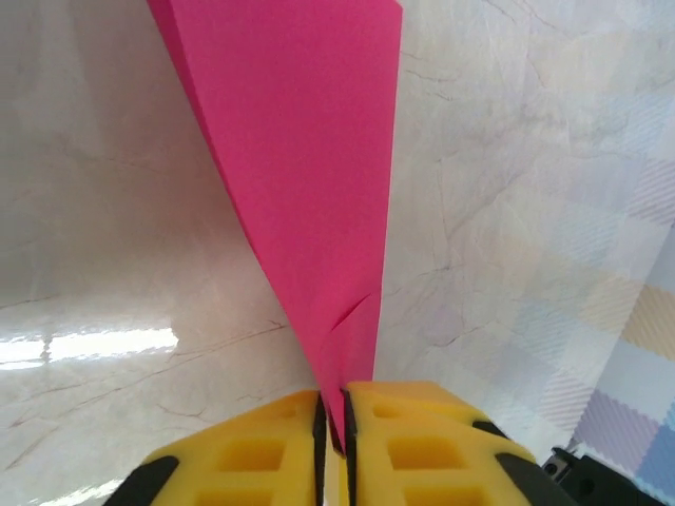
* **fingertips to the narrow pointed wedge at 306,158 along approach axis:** 56 millimeters
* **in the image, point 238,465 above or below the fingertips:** below
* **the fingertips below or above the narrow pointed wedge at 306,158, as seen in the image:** below
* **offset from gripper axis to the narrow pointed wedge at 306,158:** left by 8 millimeters; up by 44 millimeters
